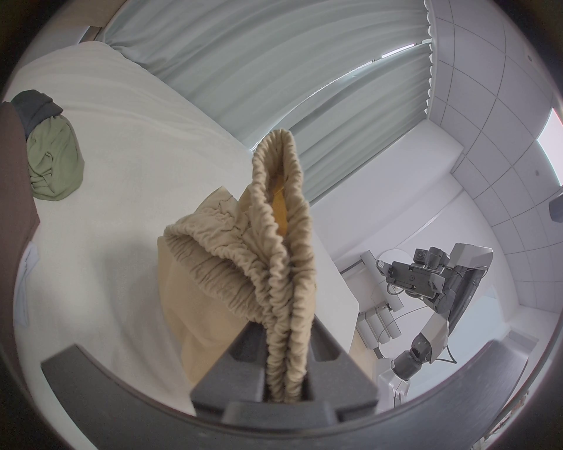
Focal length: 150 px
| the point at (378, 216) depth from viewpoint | 1.87 metres. |
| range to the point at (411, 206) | 2.10 metres. |
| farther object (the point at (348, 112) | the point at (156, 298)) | The point at (348, 112). |
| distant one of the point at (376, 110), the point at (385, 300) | The point at (385, 300). |
